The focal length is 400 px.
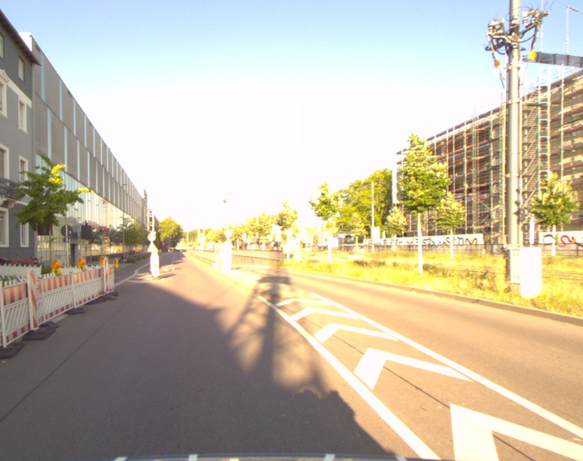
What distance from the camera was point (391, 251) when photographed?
48340 mm

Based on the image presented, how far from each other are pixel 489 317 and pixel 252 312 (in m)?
5.12

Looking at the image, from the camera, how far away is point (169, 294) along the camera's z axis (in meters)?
14.0

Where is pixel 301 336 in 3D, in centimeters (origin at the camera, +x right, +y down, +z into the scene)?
(10, 195, 762)

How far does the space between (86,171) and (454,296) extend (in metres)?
41.9

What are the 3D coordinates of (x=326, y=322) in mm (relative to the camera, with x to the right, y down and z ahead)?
(623, 1990, 9039)

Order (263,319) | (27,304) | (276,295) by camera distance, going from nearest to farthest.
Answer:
(27,304) < (263,319) < (276,295)

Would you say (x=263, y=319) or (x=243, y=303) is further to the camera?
(x=243, y=303)

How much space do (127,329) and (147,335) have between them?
88cm

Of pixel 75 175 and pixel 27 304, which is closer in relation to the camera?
pixel 27 304

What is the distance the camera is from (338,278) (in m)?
20.2

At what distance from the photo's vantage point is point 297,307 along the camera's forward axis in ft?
36.5

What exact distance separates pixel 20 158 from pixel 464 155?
67401mm

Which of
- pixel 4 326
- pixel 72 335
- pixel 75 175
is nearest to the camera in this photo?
pixel 4 326

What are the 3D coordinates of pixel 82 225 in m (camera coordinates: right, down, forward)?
(-22.27, -0.67, 39.07)

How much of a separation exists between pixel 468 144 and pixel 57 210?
68.9 m

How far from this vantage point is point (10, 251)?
21.2 metres

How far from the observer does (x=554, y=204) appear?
105 ft

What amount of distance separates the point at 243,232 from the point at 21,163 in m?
46.7

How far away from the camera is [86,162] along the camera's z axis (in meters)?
42.7

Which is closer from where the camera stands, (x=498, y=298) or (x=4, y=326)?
(x=4, y=326)

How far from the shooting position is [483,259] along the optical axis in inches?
1450

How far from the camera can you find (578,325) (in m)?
8.55
